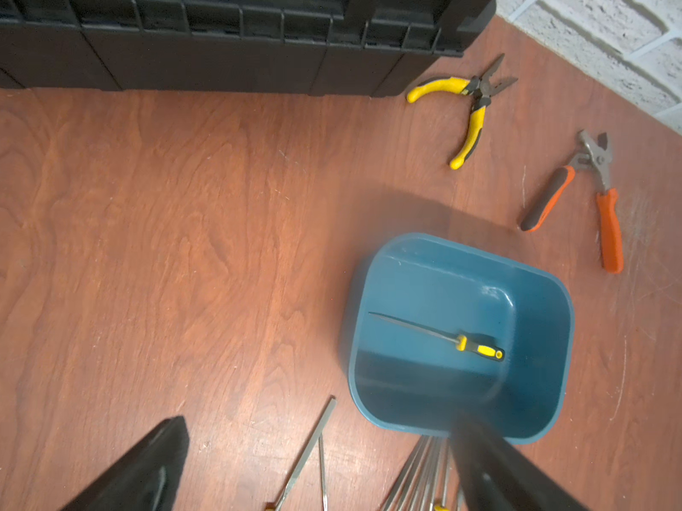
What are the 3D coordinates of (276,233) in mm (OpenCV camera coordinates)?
(-67, -20, 290)

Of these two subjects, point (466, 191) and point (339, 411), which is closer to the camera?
point (339, 411)

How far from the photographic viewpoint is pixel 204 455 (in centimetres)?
26.0

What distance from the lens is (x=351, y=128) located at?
0.321 m

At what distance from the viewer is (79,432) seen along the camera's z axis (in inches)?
9.00

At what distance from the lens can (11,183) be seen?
221 millimetres

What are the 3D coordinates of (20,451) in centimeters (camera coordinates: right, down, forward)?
(-26.6, 15.2, 21.5)

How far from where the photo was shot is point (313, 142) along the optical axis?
306mm

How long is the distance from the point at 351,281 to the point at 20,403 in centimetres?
30.6

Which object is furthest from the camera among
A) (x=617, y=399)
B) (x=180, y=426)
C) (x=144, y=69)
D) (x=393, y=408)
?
(x=617, y=399)

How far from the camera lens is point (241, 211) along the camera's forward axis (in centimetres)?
27.9

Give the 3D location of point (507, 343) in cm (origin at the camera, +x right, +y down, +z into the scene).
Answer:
(20.5, 10.3, 36.8)

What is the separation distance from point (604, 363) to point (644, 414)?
0.113m

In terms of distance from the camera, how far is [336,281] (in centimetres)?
30.9

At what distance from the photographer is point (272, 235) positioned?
0.289 m

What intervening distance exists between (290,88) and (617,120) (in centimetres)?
49.5

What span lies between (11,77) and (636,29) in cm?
67.4

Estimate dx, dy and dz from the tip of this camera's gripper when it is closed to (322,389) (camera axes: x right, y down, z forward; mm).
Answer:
(-14, 81, 206)

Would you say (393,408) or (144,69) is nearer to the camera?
(144,69)

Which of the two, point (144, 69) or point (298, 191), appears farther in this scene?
point (298, 191)

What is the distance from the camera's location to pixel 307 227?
0.301 m

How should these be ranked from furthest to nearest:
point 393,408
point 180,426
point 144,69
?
point 393,408 → point 144,69 → point 180,426

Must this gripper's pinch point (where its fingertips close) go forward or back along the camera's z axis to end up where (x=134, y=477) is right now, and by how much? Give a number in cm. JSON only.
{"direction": "back", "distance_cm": 3.2}

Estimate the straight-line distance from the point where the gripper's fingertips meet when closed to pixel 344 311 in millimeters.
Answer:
217

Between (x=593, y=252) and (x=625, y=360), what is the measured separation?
0.522 ft

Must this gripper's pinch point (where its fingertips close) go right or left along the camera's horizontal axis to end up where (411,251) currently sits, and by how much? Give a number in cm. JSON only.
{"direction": "right", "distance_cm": 7.9}

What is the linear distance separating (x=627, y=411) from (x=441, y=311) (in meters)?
0.353
